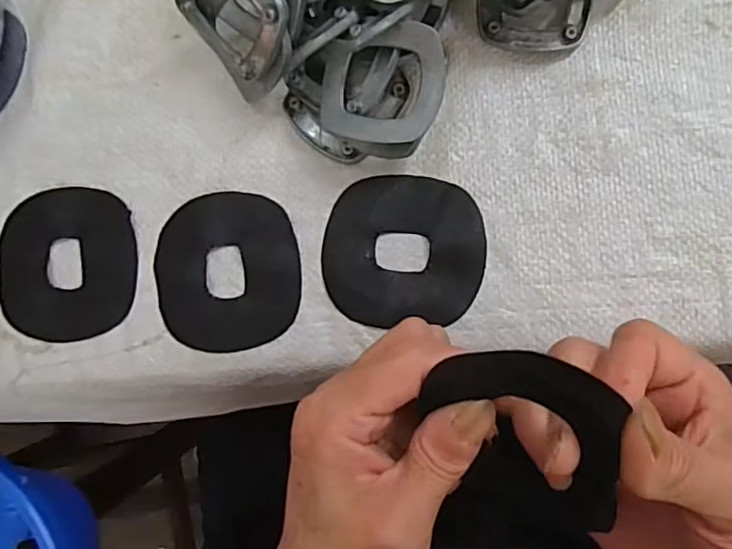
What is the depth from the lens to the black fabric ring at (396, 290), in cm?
29.9
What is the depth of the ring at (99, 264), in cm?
31.7
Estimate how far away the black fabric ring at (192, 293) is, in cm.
30.8
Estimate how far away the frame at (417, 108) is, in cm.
27.7
